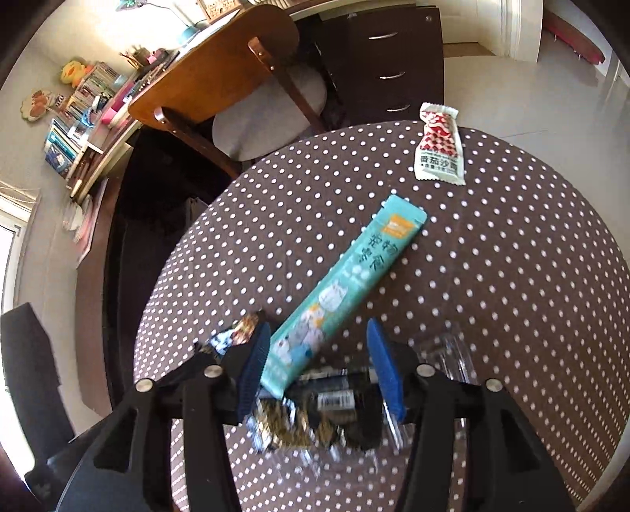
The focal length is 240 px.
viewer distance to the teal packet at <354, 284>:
0.14 meters
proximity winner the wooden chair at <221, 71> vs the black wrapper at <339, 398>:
the black wrapper
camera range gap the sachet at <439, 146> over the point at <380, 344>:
0.06 meters
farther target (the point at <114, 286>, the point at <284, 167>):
the point at <114, 286>
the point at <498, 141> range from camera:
0.14 meters
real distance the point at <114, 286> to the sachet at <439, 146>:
0.75 meters
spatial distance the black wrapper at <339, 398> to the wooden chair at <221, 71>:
0.57 meters
